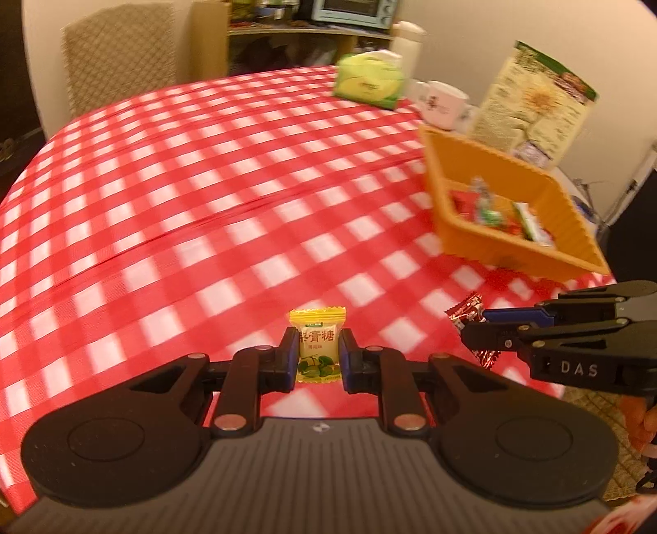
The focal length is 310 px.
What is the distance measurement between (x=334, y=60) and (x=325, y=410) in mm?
1456

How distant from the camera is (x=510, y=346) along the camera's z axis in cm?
16.2

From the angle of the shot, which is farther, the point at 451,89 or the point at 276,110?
the point at 451,89

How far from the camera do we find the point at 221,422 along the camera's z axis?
5.9cm

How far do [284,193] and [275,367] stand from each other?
10.63 inches

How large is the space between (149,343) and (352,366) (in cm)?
18.9

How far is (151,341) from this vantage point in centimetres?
21.3

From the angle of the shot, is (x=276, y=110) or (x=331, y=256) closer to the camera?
(x=331, y=256)

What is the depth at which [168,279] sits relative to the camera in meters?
0.25

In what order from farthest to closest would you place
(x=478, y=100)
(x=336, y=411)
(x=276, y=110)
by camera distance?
(x=478, y=100) > (x=276, y=110) > (x=336, y=411)

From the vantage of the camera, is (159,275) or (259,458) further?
(159,275)

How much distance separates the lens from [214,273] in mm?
263

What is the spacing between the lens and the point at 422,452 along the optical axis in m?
0.05

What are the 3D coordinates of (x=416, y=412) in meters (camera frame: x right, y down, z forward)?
(0.022, 0.036, 0.063)

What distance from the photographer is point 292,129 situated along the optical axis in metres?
0.45

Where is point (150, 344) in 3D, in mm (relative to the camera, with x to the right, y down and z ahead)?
(-136, 68, 211)

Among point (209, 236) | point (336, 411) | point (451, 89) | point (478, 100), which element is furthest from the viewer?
point (478, 100)

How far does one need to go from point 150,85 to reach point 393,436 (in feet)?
4.24

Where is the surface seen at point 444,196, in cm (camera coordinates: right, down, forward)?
(12.2, -6.3, 28.3)

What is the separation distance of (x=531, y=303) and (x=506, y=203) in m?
0.20

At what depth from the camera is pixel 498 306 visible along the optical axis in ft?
0.94

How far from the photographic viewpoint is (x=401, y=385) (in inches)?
3.00

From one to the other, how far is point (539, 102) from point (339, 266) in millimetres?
527
